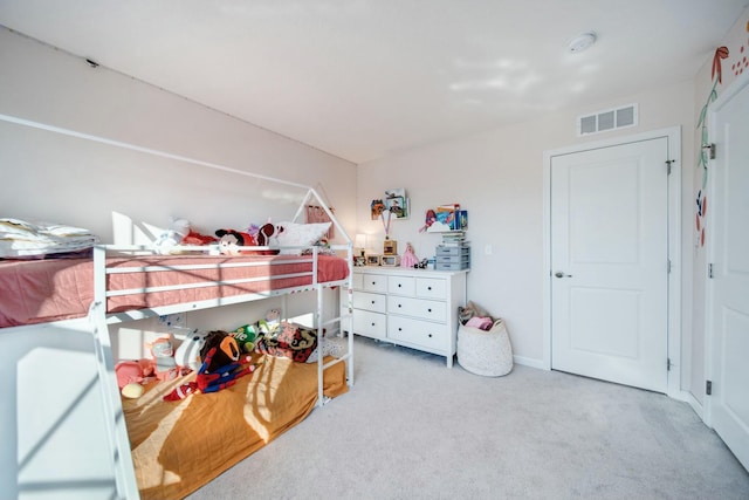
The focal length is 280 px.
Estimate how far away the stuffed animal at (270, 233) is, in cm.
243.9
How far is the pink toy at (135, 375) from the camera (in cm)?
187.9
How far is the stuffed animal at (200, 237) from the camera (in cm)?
208.0
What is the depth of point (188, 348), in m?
2.08
